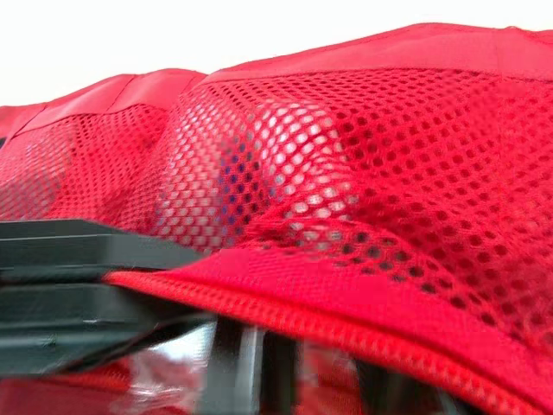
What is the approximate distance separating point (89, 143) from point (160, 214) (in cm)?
6.3

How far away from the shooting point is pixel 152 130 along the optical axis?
0.471ft

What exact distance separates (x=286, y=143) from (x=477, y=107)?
5.7 cm

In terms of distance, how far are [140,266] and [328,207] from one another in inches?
1.74

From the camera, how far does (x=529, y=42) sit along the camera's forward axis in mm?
109

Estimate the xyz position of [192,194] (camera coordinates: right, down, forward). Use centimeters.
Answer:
(-2.8, -0.4, 11.1)

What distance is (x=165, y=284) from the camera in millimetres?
62

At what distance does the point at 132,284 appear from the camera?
63mm

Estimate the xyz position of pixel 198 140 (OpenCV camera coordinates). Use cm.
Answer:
(-2.8, -2.3, 11.7)

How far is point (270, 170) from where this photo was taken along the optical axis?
96 millimetres

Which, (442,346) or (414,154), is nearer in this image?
(442,346)

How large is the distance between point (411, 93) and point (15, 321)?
4.45 inches

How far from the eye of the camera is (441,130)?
3.74 inches

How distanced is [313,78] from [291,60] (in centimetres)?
1.9

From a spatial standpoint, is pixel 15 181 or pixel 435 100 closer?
pixel 435 100

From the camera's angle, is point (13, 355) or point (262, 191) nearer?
point (13, 355)

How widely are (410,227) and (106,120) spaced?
0.456ft

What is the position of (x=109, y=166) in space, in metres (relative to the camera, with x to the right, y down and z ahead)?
(-0.071, -0.017, 0.141)

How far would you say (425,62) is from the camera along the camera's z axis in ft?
0.363

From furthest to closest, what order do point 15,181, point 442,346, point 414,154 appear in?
point 15,181 → point 414,154 → point 442,346

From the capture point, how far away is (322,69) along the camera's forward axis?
0.389 feet

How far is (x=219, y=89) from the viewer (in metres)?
0.125

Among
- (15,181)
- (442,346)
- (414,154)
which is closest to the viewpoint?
(442,346)
